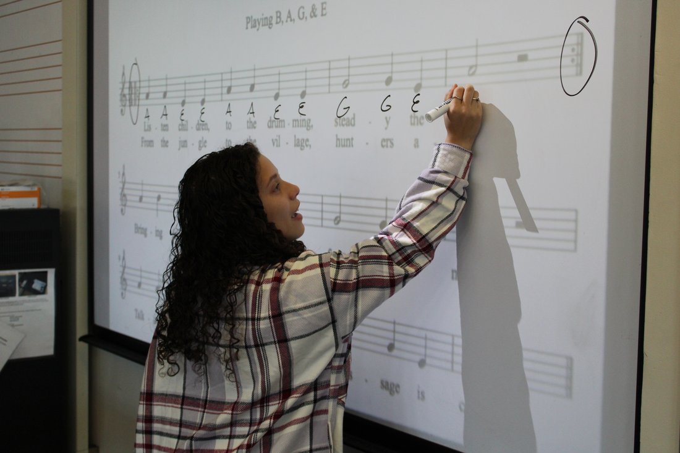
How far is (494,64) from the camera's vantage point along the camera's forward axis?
109 cm

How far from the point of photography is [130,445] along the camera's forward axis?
6.72ft

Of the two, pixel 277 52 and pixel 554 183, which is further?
pixel 277 52

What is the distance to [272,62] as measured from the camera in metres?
1.50

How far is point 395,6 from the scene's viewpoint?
1.23 meters

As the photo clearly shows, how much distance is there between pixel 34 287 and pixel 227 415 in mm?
1219

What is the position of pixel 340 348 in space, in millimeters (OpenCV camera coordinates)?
(2, 225, 1114)

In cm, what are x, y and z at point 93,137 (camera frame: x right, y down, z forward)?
(-86, -31, 213)

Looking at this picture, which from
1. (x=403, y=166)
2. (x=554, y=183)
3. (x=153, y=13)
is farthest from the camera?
(x=153, y=13)

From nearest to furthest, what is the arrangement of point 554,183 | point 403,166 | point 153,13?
point 554,183 → point 403,166 → point 153,13

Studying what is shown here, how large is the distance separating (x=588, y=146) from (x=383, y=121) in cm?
43

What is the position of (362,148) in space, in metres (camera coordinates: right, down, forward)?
(0.05, -0.17, 1.31)

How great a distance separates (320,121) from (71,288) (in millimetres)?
1310

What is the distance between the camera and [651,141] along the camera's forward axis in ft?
2.99

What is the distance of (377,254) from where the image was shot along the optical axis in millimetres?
1023

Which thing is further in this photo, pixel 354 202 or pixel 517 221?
pixel 354 202

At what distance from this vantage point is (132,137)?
195 centimetres

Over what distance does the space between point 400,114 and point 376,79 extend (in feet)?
0.33

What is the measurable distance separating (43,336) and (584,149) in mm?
1781

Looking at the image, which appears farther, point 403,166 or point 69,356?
point 69,356

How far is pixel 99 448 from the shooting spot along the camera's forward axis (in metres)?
2.20

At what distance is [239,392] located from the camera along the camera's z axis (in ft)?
3.59

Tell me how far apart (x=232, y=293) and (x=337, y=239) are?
0.38 meters
